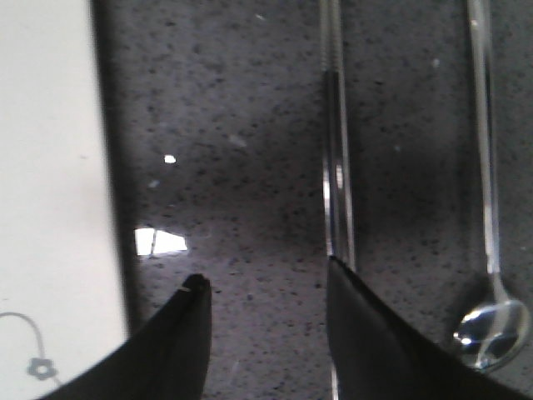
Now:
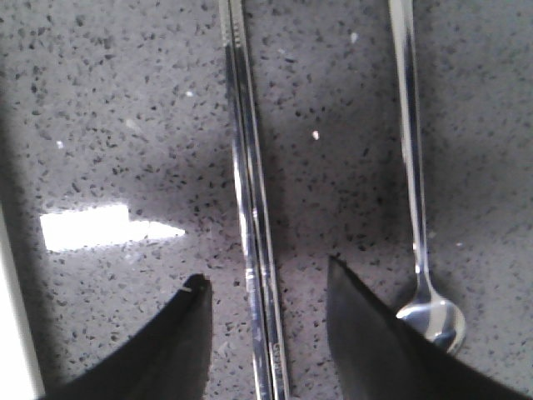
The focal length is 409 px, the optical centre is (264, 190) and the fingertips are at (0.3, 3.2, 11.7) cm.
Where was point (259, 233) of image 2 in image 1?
[342, 238]
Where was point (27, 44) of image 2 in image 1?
[148, 69]
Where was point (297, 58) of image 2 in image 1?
[385, 81]
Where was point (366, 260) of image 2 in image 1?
[438, 263]
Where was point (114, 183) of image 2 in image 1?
[214, 193]
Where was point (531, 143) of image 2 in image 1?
out of view
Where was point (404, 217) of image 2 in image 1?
[474, 223]
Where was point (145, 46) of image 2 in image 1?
[252, 71]
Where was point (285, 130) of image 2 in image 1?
[370, 144]
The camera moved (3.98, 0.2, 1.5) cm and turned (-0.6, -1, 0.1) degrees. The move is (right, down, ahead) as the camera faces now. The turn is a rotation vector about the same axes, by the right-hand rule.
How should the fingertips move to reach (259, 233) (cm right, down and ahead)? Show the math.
Match in image 1: (342, 238)
Lens distortion: small
Without the rotation = (342, 238) rotated by (0.6, 1, -0.1) degrees = (349, 234)
Disparity in x = 349 − 259 = 90 px
Pixels from centre = 349 − 264 = 85 px
Depth = (focal length × move right − pixels from centre × move ahead) / disparity = (409 × 3.98 − 85 × 1.5) / 90 = (1627.82 − 127.5) / 90 = 1500.32 / 90 = 16.7 cm
Right of the camera = (x − centre x) × depth / focal length = (259 − 264) × 16.7 / 409 = -0.2 cm
Down from the camera = (y − centre y) × depth / focal length = (233 − 190) × 16.7 / 409 = 1.8 cm
Offset = (right, down, depth) − fingertips = (-0.2, 1.8, 16.7) − (0.3, 3.2, 11.7) = (-0.5, -1.4, 5.0) cm
Between the fingers? no
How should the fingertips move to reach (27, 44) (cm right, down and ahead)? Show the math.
Match in image 1: (148, 69)
Lens distortion: small
Without the rotation = (148, 69) rotated by (0.6, 1, -0.1) degrees = (155, 65)
Disparity in x = 155 − 27 = 128 px
Pixels from centre = 155 − 264 = -109 px
Depth = (focal length × move right − pixels from centre × move ahead) / disparity = (409 × 3.98 − (-109) × 1.5) / 128 = (1627.82 − (-163.5)) / 128 = 1791.32 / 128 = 14.0 cm
Right of the camera = (x − centre x) × depth / focal length = (27 − 264) × 14.0 / 409 = -8.1 cm
Down from the camera = (y − centre y) × depth / focal length = (44 − 190) × 14.0 / 409 = -5.0 cm
Offset = (right, down, depth) − fingertips = (-8.1, -5.0, 14.0) − (0.3, 3.2, 11.7) = (-8.4, -8.2, 2.3) cm
Between the fingers? no
